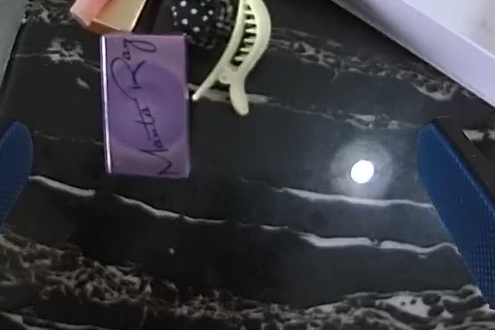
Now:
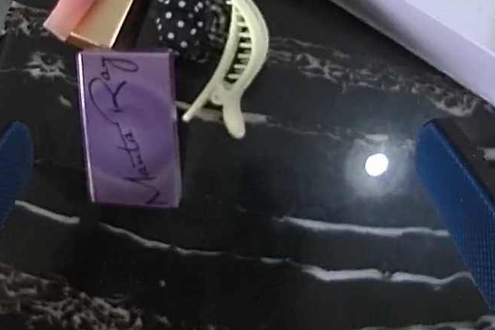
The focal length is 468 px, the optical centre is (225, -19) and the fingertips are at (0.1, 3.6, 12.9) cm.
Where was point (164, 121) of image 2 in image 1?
[179, 98]
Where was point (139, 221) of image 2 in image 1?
[151, 191]
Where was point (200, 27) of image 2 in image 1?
[210, 15]
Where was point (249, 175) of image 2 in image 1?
[251, 150]
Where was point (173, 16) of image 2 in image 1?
[188, 4]
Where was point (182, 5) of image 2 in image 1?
out of view
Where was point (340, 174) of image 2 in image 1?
[333, 150]
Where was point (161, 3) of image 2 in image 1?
out of view
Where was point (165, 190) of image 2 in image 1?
[177, 161]
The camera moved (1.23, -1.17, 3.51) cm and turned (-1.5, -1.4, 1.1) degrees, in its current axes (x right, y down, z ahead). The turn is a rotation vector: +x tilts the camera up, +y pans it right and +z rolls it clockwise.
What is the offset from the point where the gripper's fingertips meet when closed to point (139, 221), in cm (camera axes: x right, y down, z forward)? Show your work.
Match in image 1: (151, 191)
Lens distortion: too large to triangulate
Depth ~ 24.7 cm
Right of the camera ~ -5.1 cm
Down from the camera ~ 14.1 cm
Offset = (right, down, depth) - fingertips = (-5.1, 14.1, 24.7) - (0.1, 3.6, 12.9) = (-5.2, 10.5, 11.8) cm
Between the fingers? no
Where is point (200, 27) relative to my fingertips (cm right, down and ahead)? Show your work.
Match in image 1: (210, 15)
Lens distortion: small
Corrected for the turn = (210, 15) rotated by (1.5, 1.4, -1.1) degrees = (222, 3)
Parallax in y = 3 - 27 = -24 px
Pixels from centre = 3 - (-19) = 22 px
Depth = (focal length * move down - pixels from centre * move ahead) / parallax = (468 * (-1.17) - 22 * 3.51) / (-24) = (-547.56 - 77.22) / (-24) = -624.78 / (-24) = 26.0 cm
Right of the camera = (x - centre x) * depth / focal length = (200 - 225) * 26.0 / 468 = -1.4 cm
Down from the camera = (y - centre y) * depth / focal length = (27 - (-19)) * 26.0 / 468 = 2.6 cm
Offset = (right, down, depth) - fingertips = (-1.4, 2.6, 26.0) - (0.1, 3.6, 12.9) = (-1.5, -1.0, 13.1) cm
Between the fingers? no
